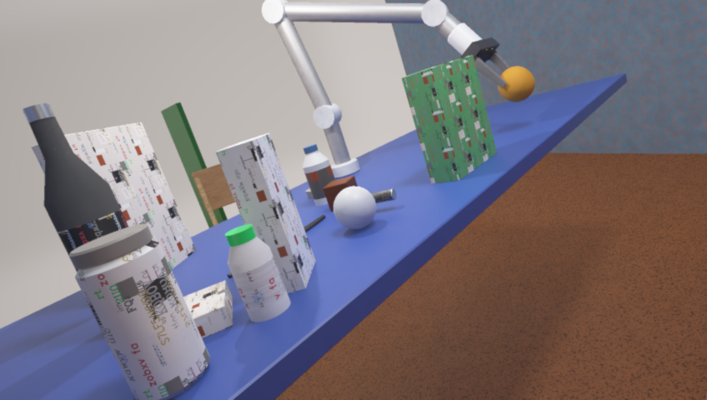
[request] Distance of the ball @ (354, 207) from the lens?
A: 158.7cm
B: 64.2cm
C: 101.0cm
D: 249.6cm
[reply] B: 64.2cm
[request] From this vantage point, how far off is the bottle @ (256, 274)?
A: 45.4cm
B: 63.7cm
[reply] A: 45.4cm
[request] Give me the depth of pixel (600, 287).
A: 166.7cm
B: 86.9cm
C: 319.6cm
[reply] A: 166.7cm
